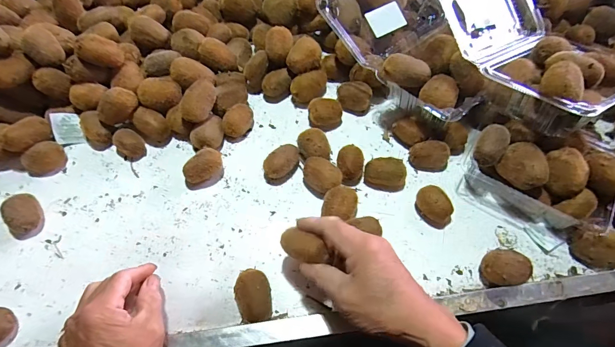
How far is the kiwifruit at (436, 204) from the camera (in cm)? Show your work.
Endpoints: (434, 185), (434, 227)
Actual span: about 5.3 cm
Span in pixels = 227 - 185 = 42 px
Focal length: about 350 px
Distance from the camera = focal length * actual span / span in pixels = 350 * 5.3 / 42 = 44.2 cm
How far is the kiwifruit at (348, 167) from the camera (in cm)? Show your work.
Endpoints: (350, 144), (350, 185)
Actual span: about 5.7 cm
Span in pixels = 185 - 144 = 41 px
Distance from the camera = focal length * actual span / span in pixels = 350 * 5.7 / 41 = 48.7 cm
